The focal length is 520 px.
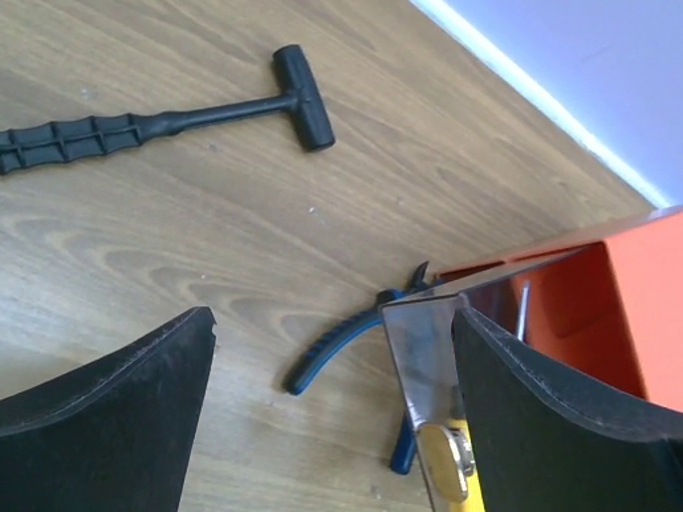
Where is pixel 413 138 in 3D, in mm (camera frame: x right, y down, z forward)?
(60, -98, 431)

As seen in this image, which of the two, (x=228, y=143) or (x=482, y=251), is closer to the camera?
(x=228, y=143)

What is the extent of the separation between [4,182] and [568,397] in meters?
0.29

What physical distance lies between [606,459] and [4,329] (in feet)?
0.92

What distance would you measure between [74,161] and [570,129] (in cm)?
49.7

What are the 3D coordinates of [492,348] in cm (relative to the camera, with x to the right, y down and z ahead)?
(3.2, 2.0, 10.9)

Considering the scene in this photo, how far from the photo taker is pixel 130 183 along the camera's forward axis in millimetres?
302

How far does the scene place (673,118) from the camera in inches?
21.38

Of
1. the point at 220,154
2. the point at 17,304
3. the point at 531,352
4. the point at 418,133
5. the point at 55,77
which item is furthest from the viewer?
the point at 418,133

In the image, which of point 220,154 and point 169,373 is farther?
point 220,154

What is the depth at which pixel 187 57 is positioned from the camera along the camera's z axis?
334 mm

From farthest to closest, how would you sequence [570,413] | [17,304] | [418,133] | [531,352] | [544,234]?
[544,234], [418,133], [17,304], [531,352], [570,413]

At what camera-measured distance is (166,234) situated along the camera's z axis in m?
0.31

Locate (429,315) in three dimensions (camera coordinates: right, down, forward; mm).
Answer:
(43, 29, 255)

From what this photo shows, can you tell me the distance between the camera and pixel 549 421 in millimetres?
78

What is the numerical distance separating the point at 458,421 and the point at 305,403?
4.68 inches

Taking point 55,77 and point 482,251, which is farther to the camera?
point 482,251

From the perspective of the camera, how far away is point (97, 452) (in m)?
0.08

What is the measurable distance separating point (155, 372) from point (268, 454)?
0.23 metres

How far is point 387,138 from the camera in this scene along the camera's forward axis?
0.42m

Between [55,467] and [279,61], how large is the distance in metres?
0.33

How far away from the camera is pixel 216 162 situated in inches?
13.11

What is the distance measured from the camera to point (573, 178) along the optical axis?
55.2 centimetres
